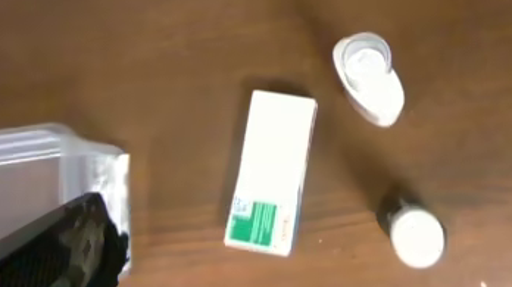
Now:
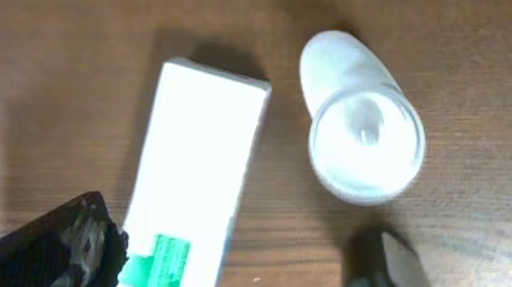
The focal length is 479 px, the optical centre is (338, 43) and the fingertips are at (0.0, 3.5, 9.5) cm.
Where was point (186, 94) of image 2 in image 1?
[266, 110]
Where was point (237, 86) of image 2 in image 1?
[297, 100]
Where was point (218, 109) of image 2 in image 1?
[286, 115]
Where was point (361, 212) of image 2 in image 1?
[386, 184]
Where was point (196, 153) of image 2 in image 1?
[275, 145]
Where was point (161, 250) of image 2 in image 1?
[257, 213]
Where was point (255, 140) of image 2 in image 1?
[310, 135]
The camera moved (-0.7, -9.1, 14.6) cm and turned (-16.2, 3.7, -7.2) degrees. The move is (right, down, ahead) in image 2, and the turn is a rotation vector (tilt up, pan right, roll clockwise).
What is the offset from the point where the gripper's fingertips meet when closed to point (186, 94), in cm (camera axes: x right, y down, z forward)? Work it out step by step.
In image 1: (266, 110)
Lens distortion: small
Corrected for the turn = (266, 110) rotated by (16.2, -3.7, 7.2) degrees = (234, -38)
Shift in y = -38 - 94 = -132 px
Pixels from centre = -38 - 43 = -81 px
Depth = (focal length * move down - pixels from centre * move ahead) / shift = (479 * (-9.1) - (-81) * 14.6) / (-132) = (-4358.9 - (-1182.6)) / (-132) = -3176.3 / (-132) = 24.1 cm
Right of the camera = (x - centre x) * depth / focal length = (186 - 338) * 24.1 / 479 = -7.6 cm
Down from the camera = (y - centre y) * depth / focal length = (94 - 43) * 24.1 / 479 = 2.6 cm
From the fingertips = (right, down, depth) - fingertips = (-7.6, 2.6, 24.1) - (0.0, 3.5, 9.5) = (-7.6, -0.9, 14.6) cm
Would closing now pinch that exact spot? no
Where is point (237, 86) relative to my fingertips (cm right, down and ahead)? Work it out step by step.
In image 1: (297, 100)
Lens distortion: small
Corrected for the turn = (297, 100) rotated by (16.2, -3.7, 7.2) degrees = (267, -44)
Shift in y = -44 - 86 = -130 px
Pixels from centre = -44 - 43 = -87 px
Depth = (focal length * move down - pixels from centre * move ahead) / shift = (479 * (-9.1) - (-87) * 14.6) / (-130) = (-4358.9 - (-1270.2)) / (-130) = -3088.7 / (-130) = 23.8 cm
Right of the camera = (x - centre x) * depth / focal length = (237 - 338) * 23.8 / 479 = -5.0 cm
Down from the camera = (y - centre y) * depth / focal length = (86 - 43) * 23.8 / 479 = 2.1 cm
From the fingertips = (right, down, depth) - fingertips = (-5.0, 2.1, 23.8) - (0.0, 3.5, 9.5) = (-5.0, -1.4, 14.3) cm
Would closing now pinch that exact spot? no
